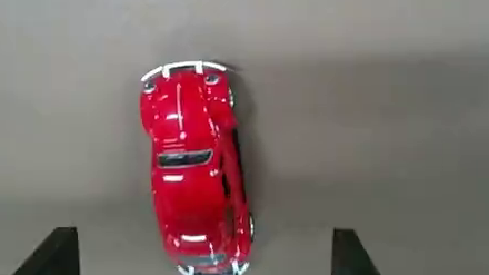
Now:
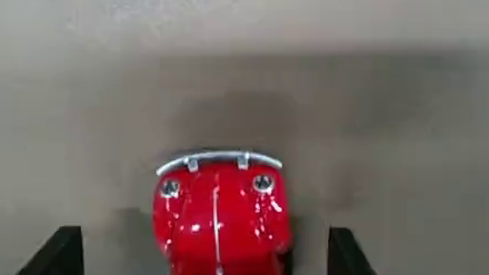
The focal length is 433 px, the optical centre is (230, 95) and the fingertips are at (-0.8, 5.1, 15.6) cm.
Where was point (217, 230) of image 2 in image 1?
[181, 113]
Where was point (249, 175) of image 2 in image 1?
[203, 76]
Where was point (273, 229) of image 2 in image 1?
[220, 108]
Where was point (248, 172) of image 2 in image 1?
[202, 74]
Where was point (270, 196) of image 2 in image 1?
[217, 88]
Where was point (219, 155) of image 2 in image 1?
[185, 65]
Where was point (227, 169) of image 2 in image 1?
[188, 74]
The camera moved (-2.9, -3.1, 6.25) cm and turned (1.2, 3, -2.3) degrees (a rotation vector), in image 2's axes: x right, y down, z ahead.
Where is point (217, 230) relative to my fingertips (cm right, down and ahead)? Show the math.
Match in image 1: (181, 113)
Lens distortion: small
Without the rotation = (181, 113) rotated by (-1.2, -3, 2.3) degrees = (157, 120)
Shift in y = 120 - 230 = -110 px
Pixels from centre = 120 - 95 = 25 px
Depth = (focal length * move down - pixels from centre * move ahead) / shift = (433 * (-3.1) - 25 * 6.25) / (-110) = (-1342.3 - 156.25) / (-110) = -1498.55 / (-110) = 13.6 cm
Right of the camera = (x - centre x) * depth / focal length = (217 - 230) * 13.6 / 433 = -0.4 cm
Down from the camera = (y - centre y) * depth / focal length = (230 - 95) * 13.6 / 433 = 4.2 cm
Offset = (right, down, depth) - fingertips = (-0.4, 4.2, 13.6) - (-0.8, 5.1, 15.6) = (0.4, -0.9, -2.0) cm
Between the fingers? maybe
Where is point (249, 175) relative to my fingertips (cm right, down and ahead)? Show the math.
Match in image 1: (203, 76)
Lens distortion: small
Without the rotation = (203, 76) rotated by (-1.2, -3, 2.3) degrees = (181, 83)
Shift in y = 83 - 175 = -92 px
Pixels from centre = 83 - 95 = -12 px
Depth = (focal length * move down - pixels from centre * move ahead) / shift = (433 * (-3.1) - (-12) * 6.25) / (-92) = (-1342.3 - (-75)) / (-92) = -1267.3 / (-92) = 13.8 cm
Right of the camera = (x - centre x) * depth / focal length = (249 - 230) * 13.8 / 433 = 0.6 cm
Down from the camera = (y - centre y) * depth / focal length = (175 - 95) * 13.8 / 433 = 2.5 cm
Offset = (right, down, depth) - fingertips = (0.6, 2.5, 13.8) - (-0.8, 5.1, 15.6) = (1.4, -2.6, -1.8) cm
Between the fingers? no
